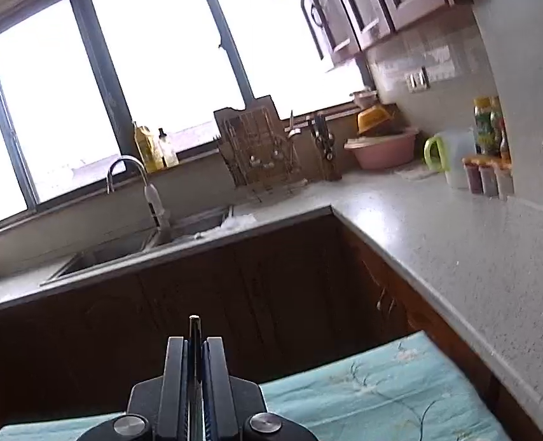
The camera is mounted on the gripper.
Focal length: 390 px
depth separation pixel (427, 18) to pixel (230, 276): 1.6 ft
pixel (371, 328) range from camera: 3.5 ft
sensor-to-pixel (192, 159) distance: 5.5 ft
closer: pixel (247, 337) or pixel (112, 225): pixel (247, 337)
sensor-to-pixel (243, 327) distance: 4.1 ft
